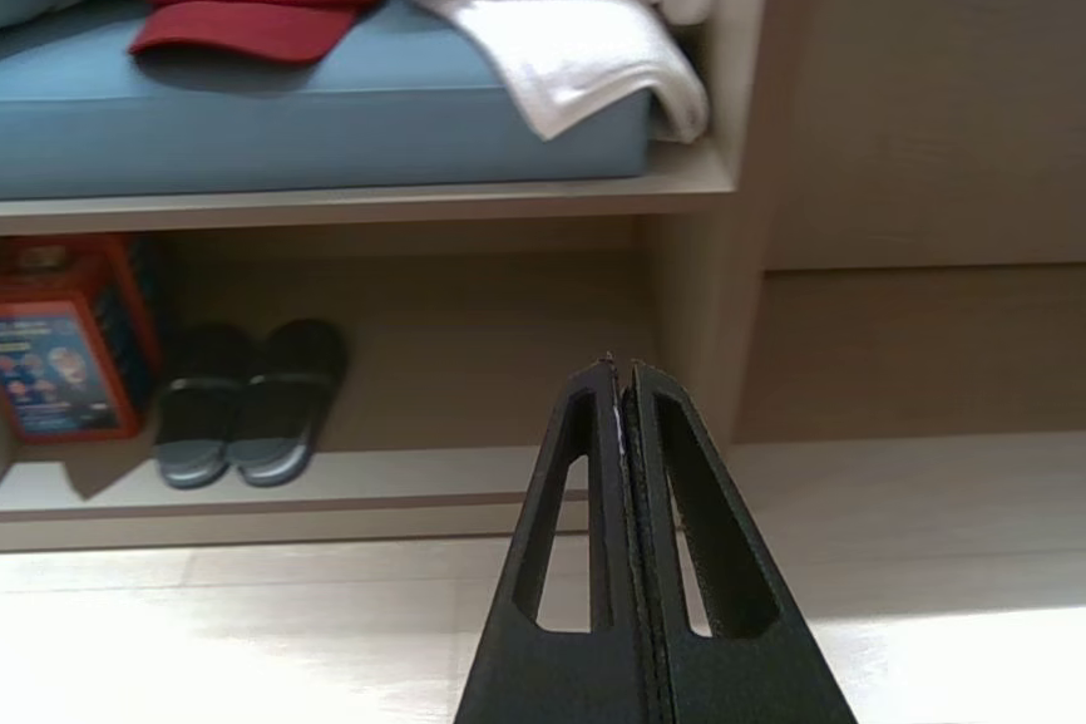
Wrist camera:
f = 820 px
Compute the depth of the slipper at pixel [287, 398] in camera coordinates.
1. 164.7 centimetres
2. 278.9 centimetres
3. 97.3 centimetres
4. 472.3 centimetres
3. 97.3 centimetres

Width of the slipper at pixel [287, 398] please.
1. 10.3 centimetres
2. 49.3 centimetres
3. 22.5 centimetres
1. 10.3 centimetres

